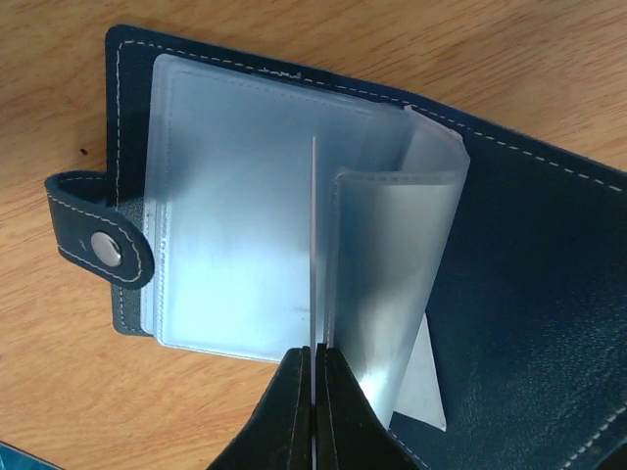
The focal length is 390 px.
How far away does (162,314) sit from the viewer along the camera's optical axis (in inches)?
5.22

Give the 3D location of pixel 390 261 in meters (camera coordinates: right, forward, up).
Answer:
(0.019, 0.093, -0.007)

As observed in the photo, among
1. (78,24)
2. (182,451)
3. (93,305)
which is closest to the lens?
(78,24)

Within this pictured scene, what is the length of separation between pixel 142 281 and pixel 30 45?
68 mm

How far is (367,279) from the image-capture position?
0.312ft

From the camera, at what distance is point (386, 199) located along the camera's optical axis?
3.49 inches

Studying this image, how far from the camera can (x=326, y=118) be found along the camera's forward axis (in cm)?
10.2

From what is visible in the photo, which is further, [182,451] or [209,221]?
[182,451]

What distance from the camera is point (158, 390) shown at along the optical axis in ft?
0.541

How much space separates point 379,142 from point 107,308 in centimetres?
11.4

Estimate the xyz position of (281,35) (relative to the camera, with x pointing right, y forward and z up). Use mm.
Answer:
(-8, 100, 51)

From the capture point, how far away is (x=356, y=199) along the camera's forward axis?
0.092 m

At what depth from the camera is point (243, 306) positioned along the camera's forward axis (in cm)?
12.9

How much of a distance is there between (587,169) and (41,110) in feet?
0.453

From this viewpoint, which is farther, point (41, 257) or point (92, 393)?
point (92, 393)

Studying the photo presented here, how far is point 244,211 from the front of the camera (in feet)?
0.374

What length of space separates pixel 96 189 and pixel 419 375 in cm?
11.1
